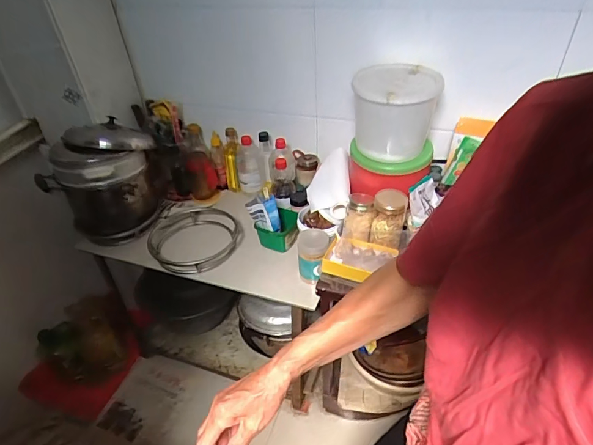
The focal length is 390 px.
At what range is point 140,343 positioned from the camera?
154.9 cm

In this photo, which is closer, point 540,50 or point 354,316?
point 354,316

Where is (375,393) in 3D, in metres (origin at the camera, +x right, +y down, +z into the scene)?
(0.258, 0.562, 1.269)

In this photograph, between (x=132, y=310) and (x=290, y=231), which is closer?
(x=290, y=231)

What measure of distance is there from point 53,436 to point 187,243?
813mm

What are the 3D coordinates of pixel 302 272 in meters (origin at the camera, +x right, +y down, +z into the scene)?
(0.017, 0.134, 1.024)

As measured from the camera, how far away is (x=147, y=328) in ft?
5.065

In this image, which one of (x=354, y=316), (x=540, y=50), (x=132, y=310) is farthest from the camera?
(x=132, y=310)

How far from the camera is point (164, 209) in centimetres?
123.4

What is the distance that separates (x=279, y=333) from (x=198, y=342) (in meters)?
0.409

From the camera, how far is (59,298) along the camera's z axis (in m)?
1.469

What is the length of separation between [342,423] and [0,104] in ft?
4.977

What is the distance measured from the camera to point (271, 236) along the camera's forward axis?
1.098 m

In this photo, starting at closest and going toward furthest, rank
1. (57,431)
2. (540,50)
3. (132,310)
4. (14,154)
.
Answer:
(540,50) → (14,154) → (57,431) → (132,310)

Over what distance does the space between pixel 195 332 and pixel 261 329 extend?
0.411 meters

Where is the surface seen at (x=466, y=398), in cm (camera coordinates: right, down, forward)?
(12.9, 13.3, 29.2)

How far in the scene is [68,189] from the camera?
1050 mm

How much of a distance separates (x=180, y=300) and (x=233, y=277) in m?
0.411

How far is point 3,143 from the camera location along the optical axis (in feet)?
3.794

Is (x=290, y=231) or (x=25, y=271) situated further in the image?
(x=25, y=271)

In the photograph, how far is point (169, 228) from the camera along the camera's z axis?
1225 mm

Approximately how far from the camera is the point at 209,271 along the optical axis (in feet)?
3.545

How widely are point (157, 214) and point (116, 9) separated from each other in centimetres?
67.8
